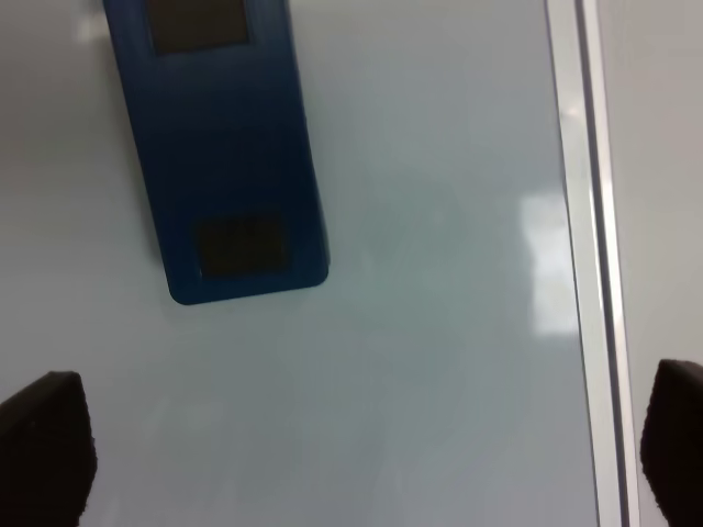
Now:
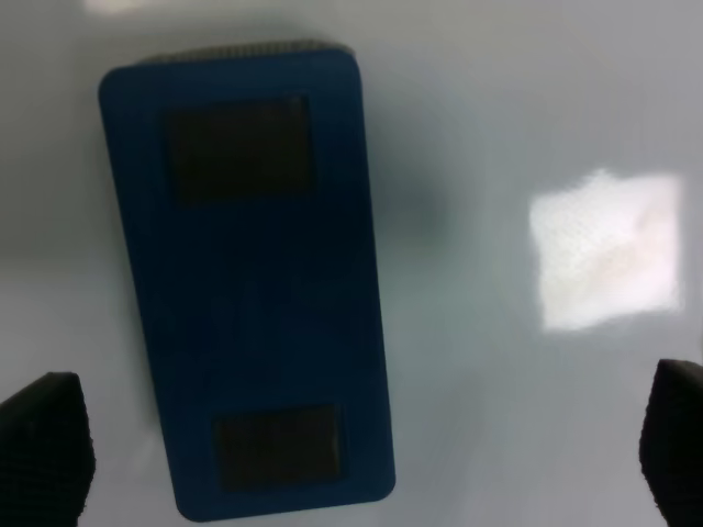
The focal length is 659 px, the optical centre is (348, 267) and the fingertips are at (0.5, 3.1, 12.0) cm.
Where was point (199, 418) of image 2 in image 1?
[184, 224]
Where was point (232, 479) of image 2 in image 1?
[211, 270]
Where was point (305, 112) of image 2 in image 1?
out of view
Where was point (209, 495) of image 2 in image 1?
[193, 283]
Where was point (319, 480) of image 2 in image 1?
[274, 269]
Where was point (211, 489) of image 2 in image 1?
[196, 279]
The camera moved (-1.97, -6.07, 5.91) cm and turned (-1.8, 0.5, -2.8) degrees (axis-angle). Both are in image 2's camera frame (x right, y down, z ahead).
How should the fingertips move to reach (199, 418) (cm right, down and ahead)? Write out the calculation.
Match in image 1: (184, 224)
Lens distortion: small
With the camera's turn undone = (184, 224) rotated by (1.8, -0.5, 2.8) degrees = (180, 195)
Disparity in y = 195 - 418 = -223 px
Pixels from centre = 195 - 267 = -72 px
Depth = (focal length * move down - pixels from centre * move ahead) / disparity = (659 * (-6.07) - (-72) * 5.91) / (-223) = (-4000.13 - (-425.52)) / (-223) = -3574.61 / (-223) = 16.0 cm
Right of the camera = (x - centre x) * depth / focal length = (199 - 348) * 16.0 / 659 = -3.6 cm
Down from the camera = (y - centre y) * depth / focal length = (418 - 267) * 16.0 / 659 = 3.7 cm
From the fingertips = (right, down, depth) - fingertips = (-3.6, 3.7, 16.0) - (0.5, 3.1, 12.0) = (-4.1, 0.6, 4.0) cm
Would the fingertips close on that exact spot? no
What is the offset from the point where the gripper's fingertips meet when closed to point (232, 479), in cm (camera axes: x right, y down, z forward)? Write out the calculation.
Match in image 1: (211, 270)
Lens distortion: small
With the camera's turn undone = (211, 270) rotated by (1.8, -0.5, 2.8) degrees = (205, 242)
Disparity in y = 242 - 479 = -237 px
Pixels from centre = 242 - 267 = -25 px
Depth = (focal length * move down - pixels from centre * move ahead) / disparity = (659 * (-6.07) - (-25) * 5.91) / (-237) = (-4000.13 - (-147.75)) / (-237) = -3852.38 / (-237) = 16.3 cm
Right of the camera = (x - centre x) * depth / focal length = (232 - 348) * 16.3 / 659 = -2.9 cm
Down from the camera = (y - centre y) * depth / focal length = (479 - 267) * 16.3 / 659 = 5.2 cm
From the fingertips = (right, down, depth) - fingertips = (-2.9, 5.2, 16.3) - (0.5, 3.1, 12.0) = (-3.4, 2.1, 4.3) cm
Would the fingertips close on that exact spot? no
